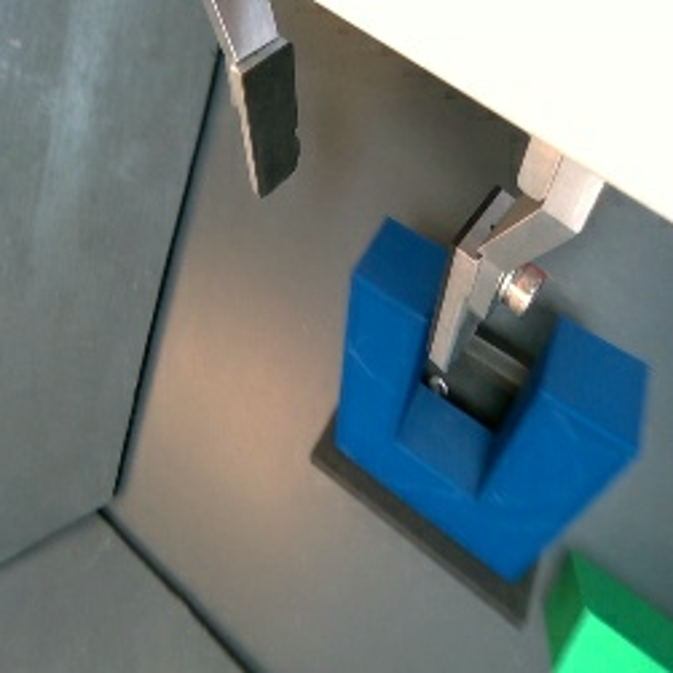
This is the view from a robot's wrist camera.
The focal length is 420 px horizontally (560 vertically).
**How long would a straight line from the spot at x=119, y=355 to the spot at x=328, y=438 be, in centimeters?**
Around 16.9cm.

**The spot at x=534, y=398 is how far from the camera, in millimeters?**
Around 137mm.

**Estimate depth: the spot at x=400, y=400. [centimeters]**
Around 17.4cm.

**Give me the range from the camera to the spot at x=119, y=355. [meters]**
Around 0.297m.

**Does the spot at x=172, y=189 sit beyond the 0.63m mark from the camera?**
No.

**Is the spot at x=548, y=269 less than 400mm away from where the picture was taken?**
Yes.

